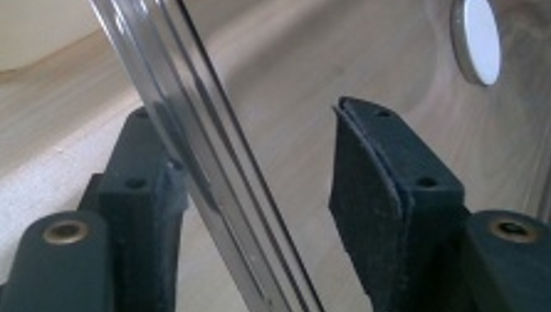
What's the camera-distance offset of the spot at pixel (544, 21) beyond the spot at pixel (6, 186)? No need to be exact. Spell it out. Nineteen centimetres.
What depth does the camera see the spot at pixel (60, 130) at? No need to be exact. Spell it out. Sixteen centimetres.
Guess how far the spot at pixel (534, 8) is from the lens. No need to be exact. Spell it out. Thirty-three centimetres.
Which sits closer to the camera, the spot at pixel (139, 105) or the spot at pixel (21, 152), in this frame? The spot at pixel (21, 152).
The spot at pixel (21, 152) is how far from the spot at pixel (450, 253)? No need to be exact. Spell it out. Thirteen centimetres.
What distance separates the spot at pixel (450, 253) from the camera? No need to be exact. Spell it out. Eight centimetres.
What's the distance between the spot at pixel (534, 8) and the spot at pixel (139, 105)? No need to be exact. Spell it out. Twenty-five centimetres.
